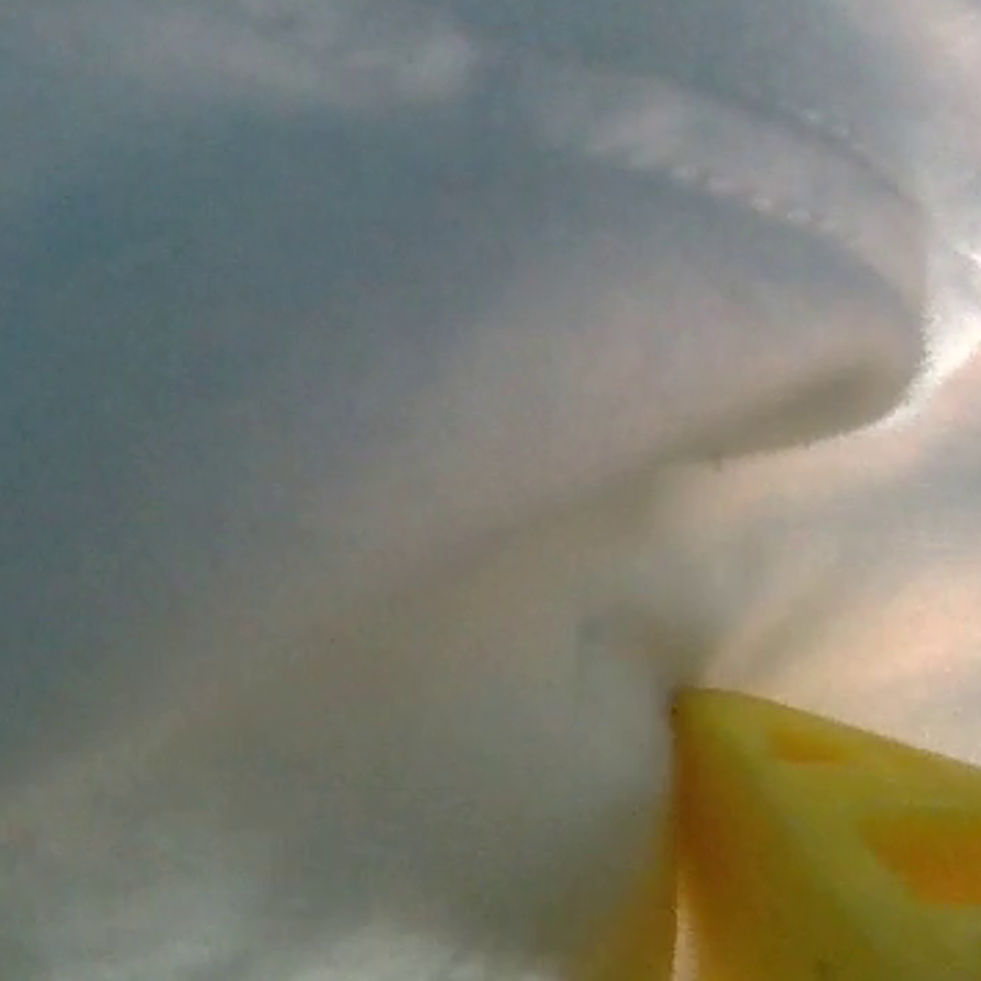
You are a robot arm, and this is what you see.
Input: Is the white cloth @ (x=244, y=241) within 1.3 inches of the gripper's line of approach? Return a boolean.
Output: False
